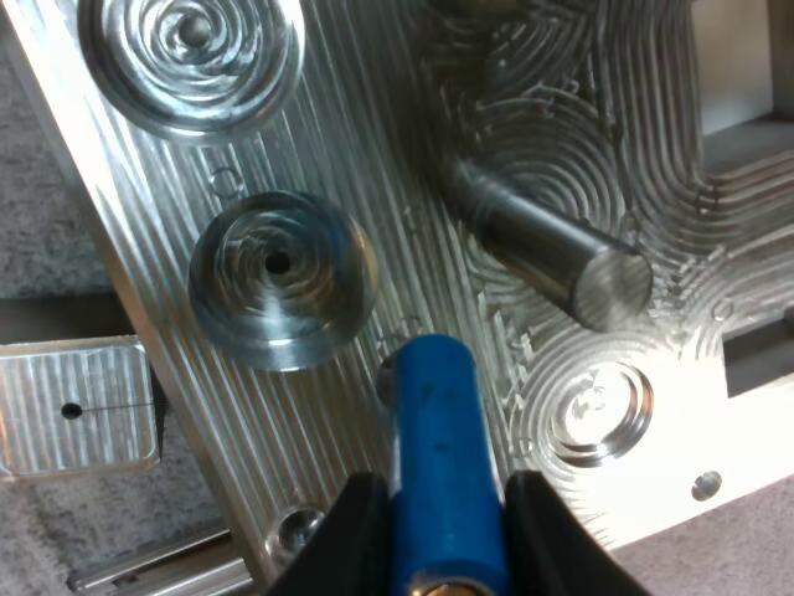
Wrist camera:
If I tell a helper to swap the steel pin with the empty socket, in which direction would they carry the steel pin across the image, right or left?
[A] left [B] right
[A]
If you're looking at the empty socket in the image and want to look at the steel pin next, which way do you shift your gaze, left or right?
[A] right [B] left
[A]
